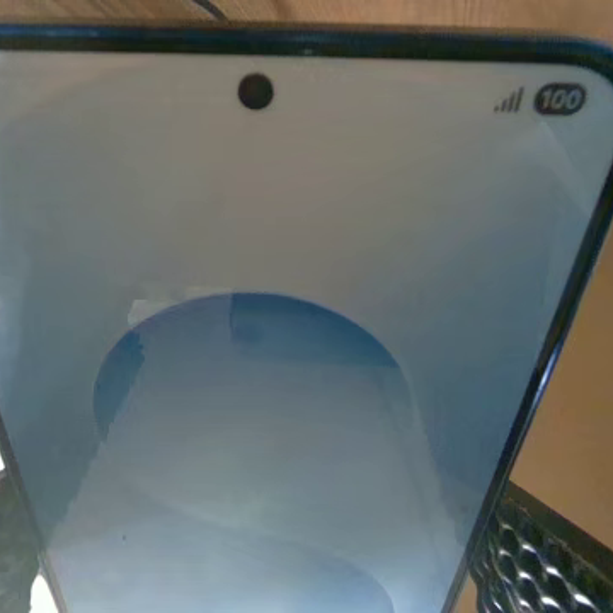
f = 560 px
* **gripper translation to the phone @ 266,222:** 0 cm to the right, 5 cm up, 1 cm back.
